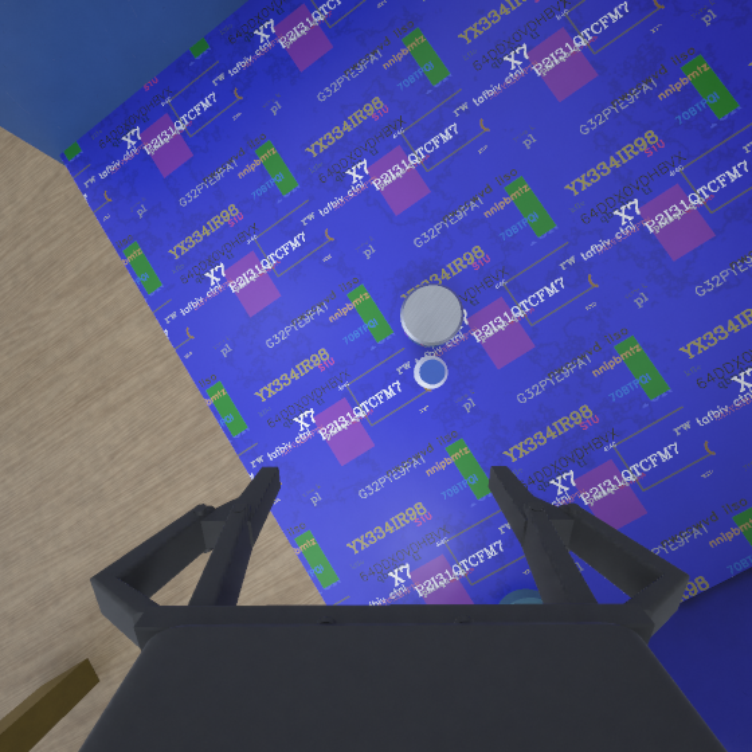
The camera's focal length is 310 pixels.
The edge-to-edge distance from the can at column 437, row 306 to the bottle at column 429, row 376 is 1.5 centimetres.
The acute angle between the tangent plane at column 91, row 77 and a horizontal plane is 90 degrees.
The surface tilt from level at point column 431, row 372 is 0 degrees.
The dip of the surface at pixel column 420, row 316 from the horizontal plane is 0 degrees.
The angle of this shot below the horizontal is 84 degrees.
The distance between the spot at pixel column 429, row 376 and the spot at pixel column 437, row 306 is 10.8 centimetres.
